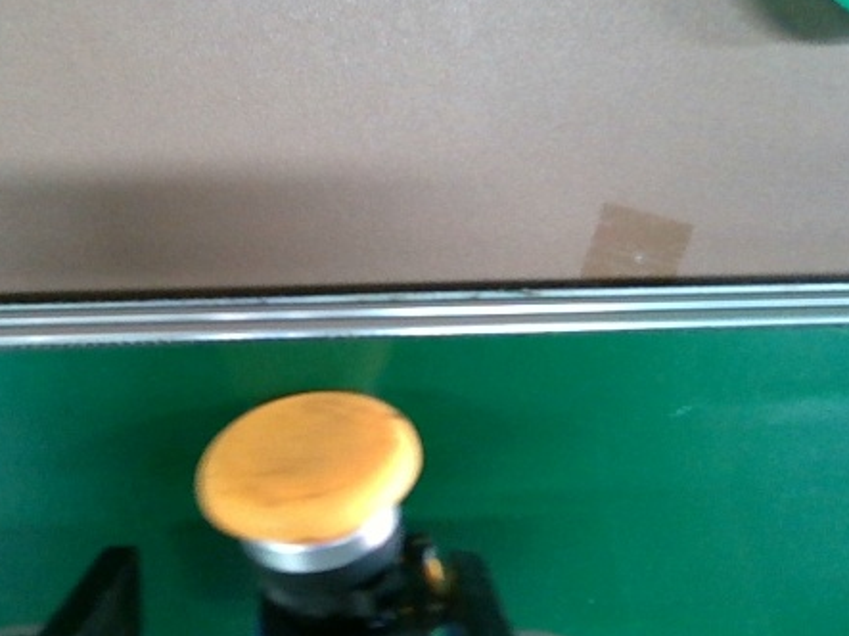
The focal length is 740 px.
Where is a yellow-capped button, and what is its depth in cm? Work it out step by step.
Pixel: (307, 466)
Opposite edges: (198, 467), (420, 467)
Span in the image = 420 - 198 = 222 px
Actual span ≈ 4.3 cm
Distance = focal length × actual span / span in the image = 740 × 4.3 / 222 = 14.3 cm
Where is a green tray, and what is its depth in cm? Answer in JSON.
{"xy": [681, 491], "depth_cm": 16.8}
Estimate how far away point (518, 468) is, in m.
0.164
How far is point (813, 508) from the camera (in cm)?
17.2
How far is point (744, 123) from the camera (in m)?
0.212
